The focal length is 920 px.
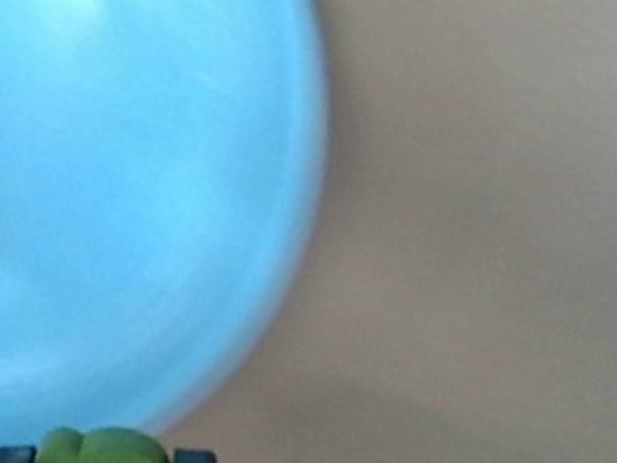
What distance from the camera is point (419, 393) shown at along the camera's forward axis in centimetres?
26.2

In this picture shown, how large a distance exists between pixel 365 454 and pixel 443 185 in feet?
0.265

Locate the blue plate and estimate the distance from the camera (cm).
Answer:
(105, 204), 23.4 cm

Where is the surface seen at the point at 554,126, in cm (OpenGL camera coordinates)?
(6.0, 2.6, -23.9)

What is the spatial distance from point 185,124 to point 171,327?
5.2cm

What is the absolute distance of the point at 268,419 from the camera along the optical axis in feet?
0.862

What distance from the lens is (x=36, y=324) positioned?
0.241 meters

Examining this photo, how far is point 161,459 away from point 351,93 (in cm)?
11.5

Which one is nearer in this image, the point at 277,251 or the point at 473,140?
the point at 277,251

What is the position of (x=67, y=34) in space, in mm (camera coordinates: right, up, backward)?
(-60, 49, -220)

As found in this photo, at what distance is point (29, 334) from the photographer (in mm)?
241

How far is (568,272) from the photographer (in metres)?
0.252

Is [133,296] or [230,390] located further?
[230,390]

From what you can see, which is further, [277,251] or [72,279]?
[72,279]

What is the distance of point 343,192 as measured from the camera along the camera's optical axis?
242mm

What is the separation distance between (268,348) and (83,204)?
6.5 cm

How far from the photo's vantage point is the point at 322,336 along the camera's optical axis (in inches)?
10.04

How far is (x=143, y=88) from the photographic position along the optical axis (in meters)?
0.225
